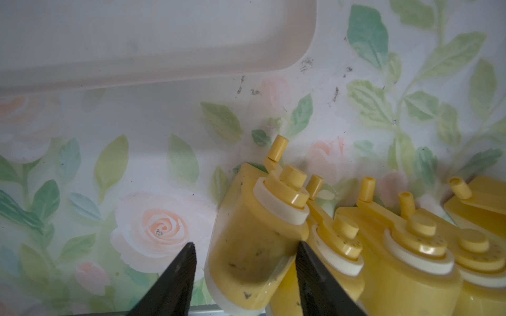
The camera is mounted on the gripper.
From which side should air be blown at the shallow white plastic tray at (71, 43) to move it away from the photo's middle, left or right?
Right
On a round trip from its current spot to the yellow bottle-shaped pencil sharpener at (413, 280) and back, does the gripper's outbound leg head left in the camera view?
No
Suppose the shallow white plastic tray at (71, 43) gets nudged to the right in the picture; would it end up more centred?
Yes
